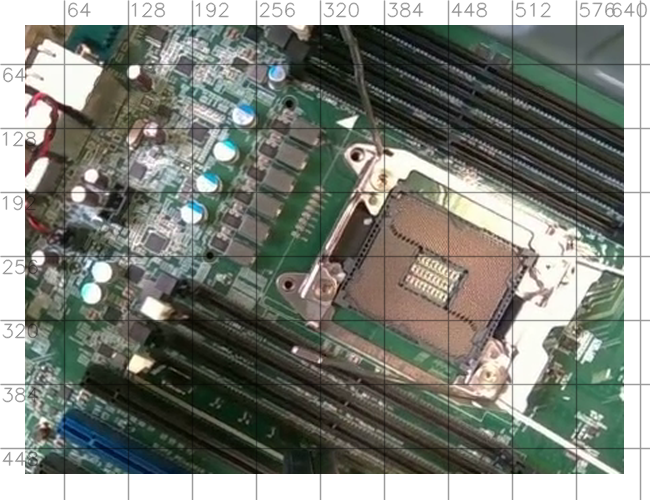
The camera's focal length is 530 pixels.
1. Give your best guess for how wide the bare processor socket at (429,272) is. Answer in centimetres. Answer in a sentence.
The real-world width of the bare processor socket at (429,272) is close to 5.8 centimeters.
